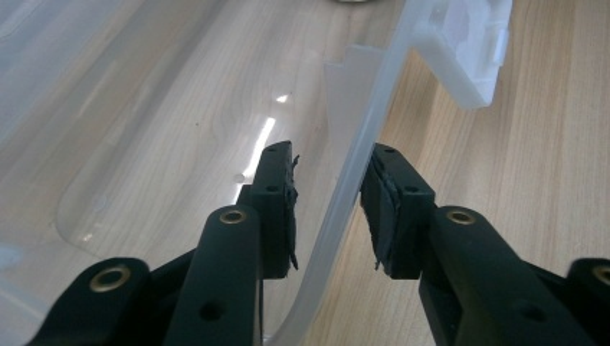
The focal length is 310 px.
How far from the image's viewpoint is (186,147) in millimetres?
201

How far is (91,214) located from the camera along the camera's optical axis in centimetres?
19.0

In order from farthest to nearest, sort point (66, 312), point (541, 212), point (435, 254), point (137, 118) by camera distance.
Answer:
point (137, 118)
point (541, 212)
point (435, 254)
point (66, 312)

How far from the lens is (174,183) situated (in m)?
0.19

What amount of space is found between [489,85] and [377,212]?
86 mm

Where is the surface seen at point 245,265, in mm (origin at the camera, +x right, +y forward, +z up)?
(-11, 59, -17)

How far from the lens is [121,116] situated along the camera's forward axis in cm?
21.8

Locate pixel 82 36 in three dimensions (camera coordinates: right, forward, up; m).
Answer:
(-0.185, 0.257, 0.113)

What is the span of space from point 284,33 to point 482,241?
0.693 feet

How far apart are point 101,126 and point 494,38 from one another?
242 mm

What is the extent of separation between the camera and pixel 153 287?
62 millimetres

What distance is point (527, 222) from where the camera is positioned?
0.16 metres

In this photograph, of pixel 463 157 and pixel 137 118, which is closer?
pixel 463 157

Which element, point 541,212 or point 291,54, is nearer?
point 541,212

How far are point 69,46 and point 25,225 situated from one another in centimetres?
15.1

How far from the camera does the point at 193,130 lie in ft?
0.68

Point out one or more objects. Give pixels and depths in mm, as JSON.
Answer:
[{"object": "latch", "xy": [466, 49], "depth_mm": 127}]

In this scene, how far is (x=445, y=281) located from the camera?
6.8 cm
